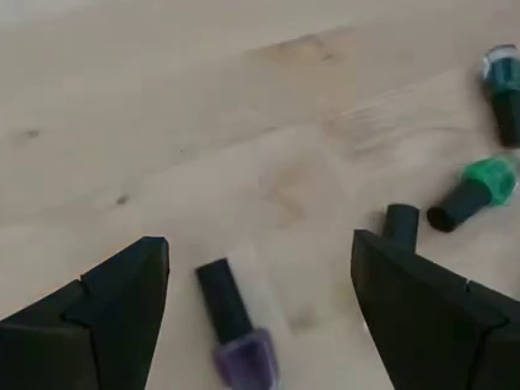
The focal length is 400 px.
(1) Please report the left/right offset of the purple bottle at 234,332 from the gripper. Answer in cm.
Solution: 0.5 cm to the left
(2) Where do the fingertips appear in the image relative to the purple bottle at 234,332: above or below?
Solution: above
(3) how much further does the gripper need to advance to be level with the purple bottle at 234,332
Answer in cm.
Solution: 3.3 cm
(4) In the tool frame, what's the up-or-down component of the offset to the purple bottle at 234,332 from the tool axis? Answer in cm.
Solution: 6.0 cm down
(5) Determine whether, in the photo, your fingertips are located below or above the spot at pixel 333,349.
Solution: above
